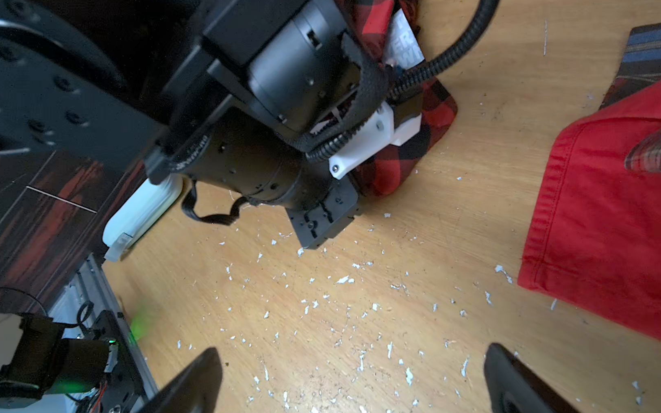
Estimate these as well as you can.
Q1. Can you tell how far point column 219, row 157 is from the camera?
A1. 14.8cm.

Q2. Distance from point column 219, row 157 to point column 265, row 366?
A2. 24.0cm.

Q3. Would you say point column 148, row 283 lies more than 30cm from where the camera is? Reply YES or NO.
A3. YES.

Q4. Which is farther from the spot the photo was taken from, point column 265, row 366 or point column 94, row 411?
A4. Point column 94, row 411.

